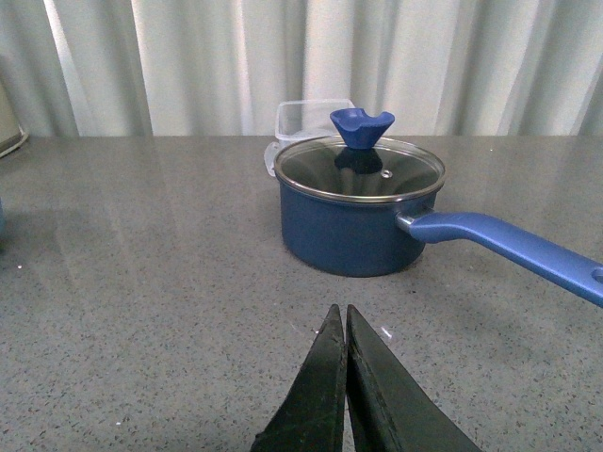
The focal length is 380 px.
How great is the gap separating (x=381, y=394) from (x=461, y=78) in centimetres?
79.3

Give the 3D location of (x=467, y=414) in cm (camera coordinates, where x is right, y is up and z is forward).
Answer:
(10.7, -11.9, 24.0)

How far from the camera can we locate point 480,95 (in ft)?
2.428

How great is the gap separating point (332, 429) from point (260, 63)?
0.711 meters

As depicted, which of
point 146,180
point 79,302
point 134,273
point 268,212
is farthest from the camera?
point 146,180

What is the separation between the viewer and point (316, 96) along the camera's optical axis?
0.715 m

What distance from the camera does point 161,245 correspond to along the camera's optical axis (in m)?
0.410

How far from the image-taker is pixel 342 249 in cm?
34.3

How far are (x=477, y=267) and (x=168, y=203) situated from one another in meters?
0.381

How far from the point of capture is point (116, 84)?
2.333 feet

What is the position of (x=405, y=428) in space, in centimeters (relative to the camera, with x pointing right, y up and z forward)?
(1.7, -3.2, 6.0)

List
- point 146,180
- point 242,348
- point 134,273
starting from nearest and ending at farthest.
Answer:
point 242,348
point 134,273
point 146,180

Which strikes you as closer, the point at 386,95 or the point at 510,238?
the point at 510,238

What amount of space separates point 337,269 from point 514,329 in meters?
0.156

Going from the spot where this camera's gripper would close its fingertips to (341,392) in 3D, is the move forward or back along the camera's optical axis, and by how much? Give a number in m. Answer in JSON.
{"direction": "back", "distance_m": 0.030}

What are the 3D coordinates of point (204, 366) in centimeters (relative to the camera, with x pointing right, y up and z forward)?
(-7.1, -9.9, 27.2)

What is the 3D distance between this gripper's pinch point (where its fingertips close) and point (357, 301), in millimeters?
239

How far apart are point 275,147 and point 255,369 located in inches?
18.28

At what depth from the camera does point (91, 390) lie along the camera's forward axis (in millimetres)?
256

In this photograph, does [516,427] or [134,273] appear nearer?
[516,427]

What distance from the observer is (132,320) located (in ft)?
1.022

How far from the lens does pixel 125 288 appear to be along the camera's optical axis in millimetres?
347

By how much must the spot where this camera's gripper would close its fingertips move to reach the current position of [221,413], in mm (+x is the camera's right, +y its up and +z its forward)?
(-60, -96, 141)

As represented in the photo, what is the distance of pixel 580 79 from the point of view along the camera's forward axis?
70.6 cm

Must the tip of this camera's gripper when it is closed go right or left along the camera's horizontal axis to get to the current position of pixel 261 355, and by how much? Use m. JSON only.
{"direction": "left", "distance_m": 0.038}

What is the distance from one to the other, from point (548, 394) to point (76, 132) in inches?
33.97
